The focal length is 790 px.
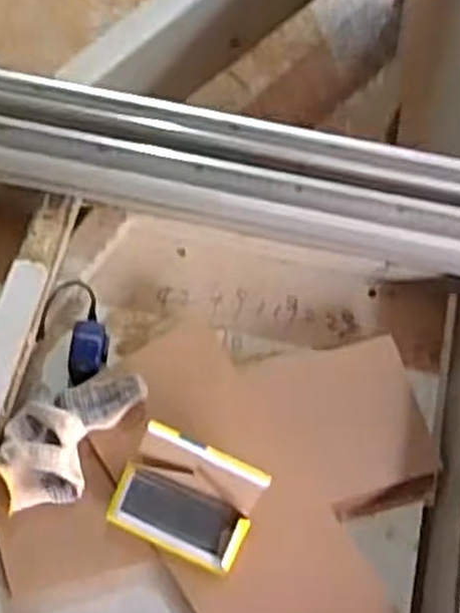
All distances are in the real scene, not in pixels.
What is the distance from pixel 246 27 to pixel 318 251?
0.839m

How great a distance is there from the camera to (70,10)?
1.929 metres

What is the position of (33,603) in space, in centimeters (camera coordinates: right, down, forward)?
(-19.8, 30.2, 75.5)

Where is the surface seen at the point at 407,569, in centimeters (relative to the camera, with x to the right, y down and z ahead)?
(18.1, 27.4, 82.9)

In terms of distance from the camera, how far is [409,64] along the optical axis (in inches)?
72.48

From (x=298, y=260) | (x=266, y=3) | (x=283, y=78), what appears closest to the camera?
(x=298, y=260)

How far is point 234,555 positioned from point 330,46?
60.55 inches

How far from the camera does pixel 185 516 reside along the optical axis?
76.2 cm

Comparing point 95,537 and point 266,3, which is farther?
point 266,3

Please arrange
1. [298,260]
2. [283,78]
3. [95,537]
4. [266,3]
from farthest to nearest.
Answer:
1. [283,78]
2. [266,3]
3. [298,260]
4. [95,537]

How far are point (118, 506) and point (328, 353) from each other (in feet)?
0.915

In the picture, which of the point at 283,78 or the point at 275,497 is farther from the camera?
the point at 283,78

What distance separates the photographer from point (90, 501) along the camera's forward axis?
2.497 ft

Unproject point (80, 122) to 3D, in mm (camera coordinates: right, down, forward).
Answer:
(-150, -181, 786)

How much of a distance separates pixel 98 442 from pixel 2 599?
18.9 centimetres

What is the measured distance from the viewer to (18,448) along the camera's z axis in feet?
2.377

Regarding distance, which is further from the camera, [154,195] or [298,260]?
[298,260]

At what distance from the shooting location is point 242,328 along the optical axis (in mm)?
901

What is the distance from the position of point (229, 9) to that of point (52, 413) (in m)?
0.983

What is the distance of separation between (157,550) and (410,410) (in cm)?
30.4

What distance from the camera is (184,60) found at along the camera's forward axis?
1.468m

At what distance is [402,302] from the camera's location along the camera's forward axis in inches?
37.39

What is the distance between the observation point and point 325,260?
0.916 m
